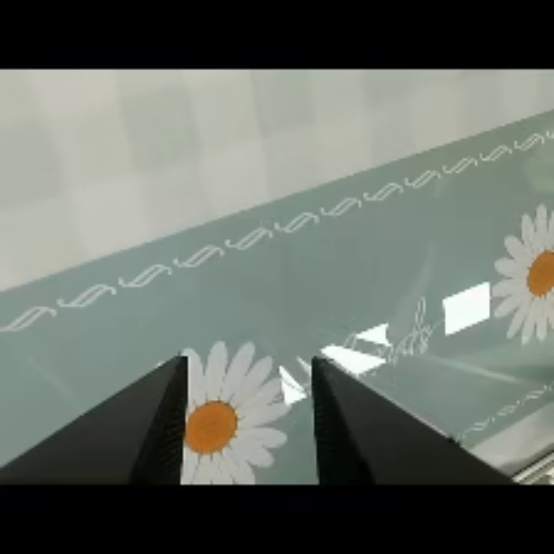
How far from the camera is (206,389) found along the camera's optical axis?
1.251 ft

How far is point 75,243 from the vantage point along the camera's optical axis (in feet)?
1.051

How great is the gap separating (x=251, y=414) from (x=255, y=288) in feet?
0.292

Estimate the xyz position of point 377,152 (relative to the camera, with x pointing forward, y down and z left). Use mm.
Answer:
(391, -89, -78)

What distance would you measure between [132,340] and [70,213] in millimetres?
83

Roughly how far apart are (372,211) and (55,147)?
0.208m

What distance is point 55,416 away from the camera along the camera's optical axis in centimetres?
34.1

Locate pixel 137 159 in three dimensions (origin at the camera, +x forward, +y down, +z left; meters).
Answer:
(0.323, -0.069, 0.066)

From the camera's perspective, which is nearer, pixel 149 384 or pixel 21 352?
pixel 149 384

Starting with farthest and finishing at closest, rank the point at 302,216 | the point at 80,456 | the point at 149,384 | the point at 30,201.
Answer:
the point at 302,216 → the point at 30,201 → the point at 149,384 → the point at 80,456

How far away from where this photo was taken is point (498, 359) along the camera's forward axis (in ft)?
1.646

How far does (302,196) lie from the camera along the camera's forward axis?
37.6cm

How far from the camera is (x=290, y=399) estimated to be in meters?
0.415

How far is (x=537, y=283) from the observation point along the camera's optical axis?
0.499 m

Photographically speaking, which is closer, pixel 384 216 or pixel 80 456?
pixel 80 456

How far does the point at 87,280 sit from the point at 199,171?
0.288 feet

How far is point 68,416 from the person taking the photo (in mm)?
345

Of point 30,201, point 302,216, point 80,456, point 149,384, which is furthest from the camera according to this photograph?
point 302,216

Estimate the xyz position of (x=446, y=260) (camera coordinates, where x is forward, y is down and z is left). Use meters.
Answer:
(0.447, -0.019, -0.141)

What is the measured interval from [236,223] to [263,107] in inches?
2.75

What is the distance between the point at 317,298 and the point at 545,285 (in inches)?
8.99

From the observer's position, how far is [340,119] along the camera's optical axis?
37.2cm
